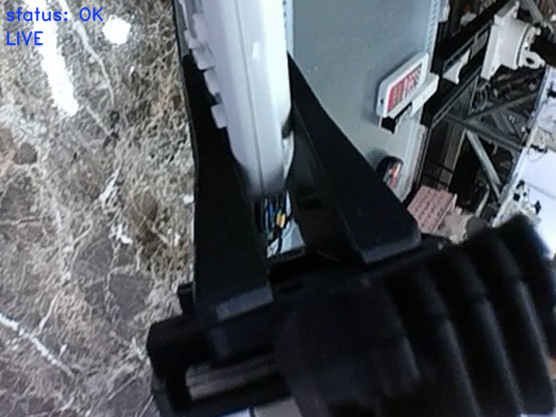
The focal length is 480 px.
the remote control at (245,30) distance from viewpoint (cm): 10.1
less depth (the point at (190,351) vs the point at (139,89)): point at (190,351)
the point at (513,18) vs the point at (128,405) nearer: point at (128,405)
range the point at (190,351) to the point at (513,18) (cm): 102.9
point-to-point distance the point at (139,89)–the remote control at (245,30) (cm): 23.2
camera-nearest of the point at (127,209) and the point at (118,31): point at (118,31)
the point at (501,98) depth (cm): 320.5
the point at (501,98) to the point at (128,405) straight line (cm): 340.0
